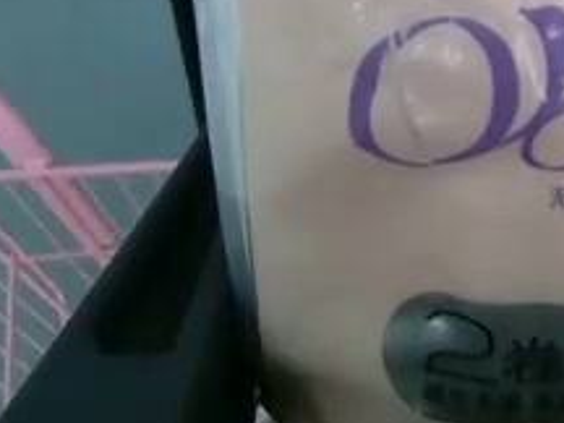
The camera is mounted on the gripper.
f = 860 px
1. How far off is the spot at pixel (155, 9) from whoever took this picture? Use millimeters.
I'd say 1960 mm.
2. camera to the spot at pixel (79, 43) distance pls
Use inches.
I'd say 75.0 in.
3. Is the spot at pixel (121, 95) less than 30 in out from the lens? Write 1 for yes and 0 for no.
0
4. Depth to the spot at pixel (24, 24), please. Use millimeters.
Its depth is about 1941 mm.
